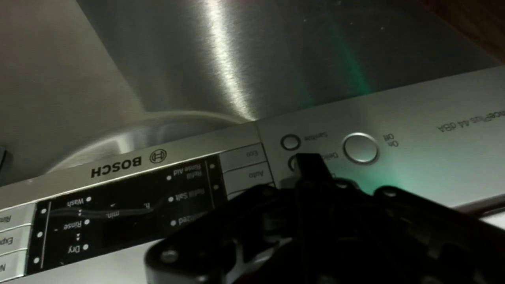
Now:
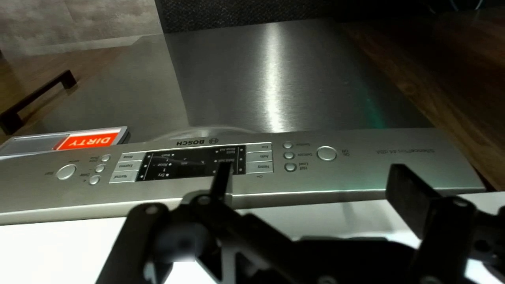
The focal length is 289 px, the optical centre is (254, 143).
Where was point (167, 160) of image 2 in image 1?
[81, 214]
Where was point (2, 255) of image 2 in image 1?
out of view
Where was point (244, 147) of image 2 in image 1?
[215, 161]
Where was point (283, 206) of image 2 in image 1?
hidden
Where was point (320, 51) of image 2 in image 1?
out of view
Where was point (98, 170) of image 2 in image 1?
out of view
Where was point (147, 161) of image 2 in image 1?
[42, 224]
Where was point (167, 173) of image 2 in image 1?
[85, 244]
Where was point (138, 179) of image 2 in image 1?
[30, 268]
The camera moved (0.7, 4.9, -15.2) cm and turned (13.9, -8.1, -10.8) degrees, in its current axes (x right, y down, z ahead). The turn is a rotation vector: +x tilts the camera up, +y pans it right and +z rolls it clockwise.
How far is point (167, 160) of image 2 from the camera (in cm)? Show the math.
Match in image 1: (81, 214)
Lens distortion: small
With the camera's turn undone = (81, 214) rotated by (-13.9, 8.1, 10.8) degrees = (105, 254)
Parallax in y = 254 - 160 = 94 px
Pixels from centre = 254 - 143 = 111 px
Depth = (focal length · move down - pixels from centre · move ahead) / parallax = (289 · 4.9 - 111 · (-15.2)) / 94 = (1416.1 - (-1687.2)) / 94 = 3103.3 / 94 = 33.0 cm
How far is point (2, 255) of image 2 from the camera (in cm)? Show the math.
Match in image 1: out of view, so can't triangulate
Depth ≈ 27.3 cm
